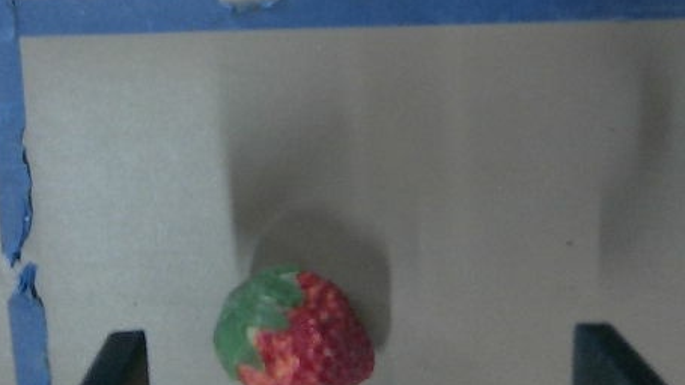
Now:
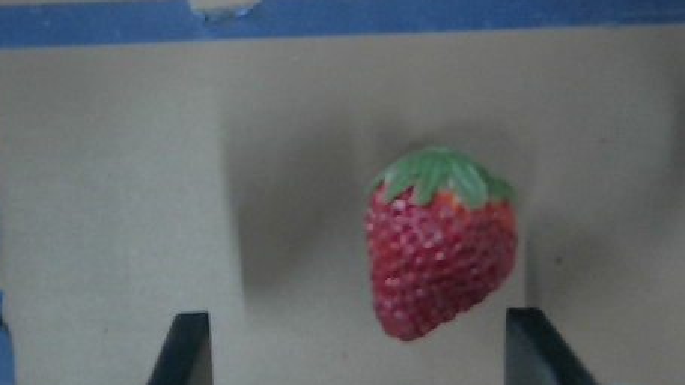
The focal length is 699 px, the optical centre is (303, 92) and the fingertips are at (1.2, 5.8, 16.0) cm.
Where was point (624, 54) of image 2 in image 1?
[631, 48]
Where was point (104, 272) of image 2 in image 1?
[134, 249]
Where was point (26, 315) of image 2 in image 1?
[59, 288]
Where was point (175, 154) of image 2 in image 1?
[202, 137]
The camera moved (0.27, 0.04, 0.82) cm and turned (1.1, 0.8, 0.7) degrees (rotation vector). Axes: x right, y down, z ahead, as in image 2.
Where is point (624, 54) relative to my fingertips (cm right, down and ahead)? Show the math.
Match in image 1: (631, 48)
Lens distortion: small
Without the rotation = (631, 48) rotated by (-1.1, -0.8, -0.7) degrees = (618, 58)
Parallax in x = 618 - 624 = -6 px, too small to triangulate
Depth ≈ 15.6 cm
Right of the camera = (x - centre x) × depth / focal length = (624 - 303) × 15.6 / 699 = 7.2 cm
Down from the camera = (y - centre y) × depth / focal length = (54 - 92) × 15.6 / 699 = -0.8 cm
From the fingertips = (right, down, depth) - fingertips = (7.2, -0.8, 15.6) - (1.2, 5.8, 16.0) = (6.0, -6.6, -0.4) cm
Between the fingers? no
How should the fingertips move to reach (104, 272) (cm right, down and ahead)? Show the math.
Match in image 1: (134, 249)
Lens distortion: small
Without the rotation = (134, 249) rotated by (-1.1, -0.8, -0.7) degrees = (125, 266)
Parallax in x = 125 - 104 = 21 px
Pixels from centre = 125 - 303 = -178 px
Depth = (focal length × move right - pixels from centre × move ahead) / parallax = (699 × 0.27 - (-178) × 0.82) / 21 = (188.73 - (-145.96)) / 21 = 334.69 / 21 = 15.9 cm
Right of the camera = (x - centre x) × depth / focal length = (104 - 303) × 15.9 / 699 = -4.5 cm
Down from the camera = (y - centre y) × depth / focal length = (272 - 92) × 15.9 / 699 = 4.1 cm
From the fingertips = (right, down, depth) - fingertips = (-4.5, 4.1, 15.9) - (1.2, 5.8, 16.0) = (-5.7, -1.7, -0.1) cm
Between the fingers? no
